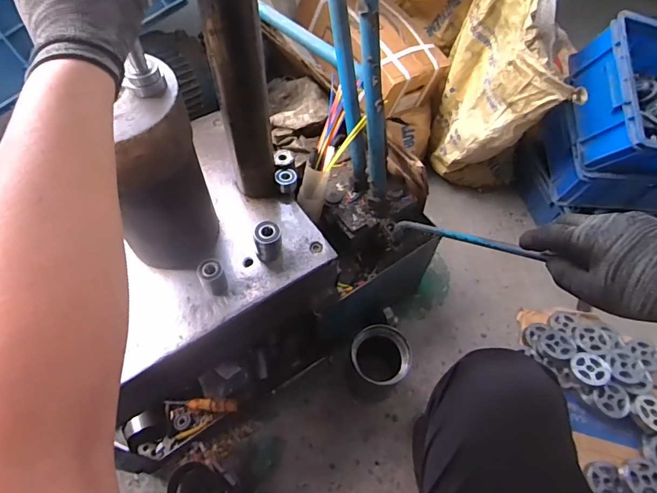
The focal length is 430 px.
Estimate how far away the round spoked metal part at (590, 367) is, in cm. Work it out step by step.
Endpoints: (570, 369), (611, 369)
Actual size ≈ 9.1 cm
Apparent size = 611 - 570 = 41 px
Distance = focal length * actual size / apparent size = 430 * 9.1 / 41 = 95.4 cm
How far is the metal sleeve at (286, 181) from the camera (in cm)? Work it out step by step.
Endpoints: (288, 168), (288, 195)
Actual size ≈ 4.3 cm
Apparent size = 195 - 168 = 27 px
Distance = focal length * actual size / apparent size = 430 * 4.3 / 27 = 68.5 cm
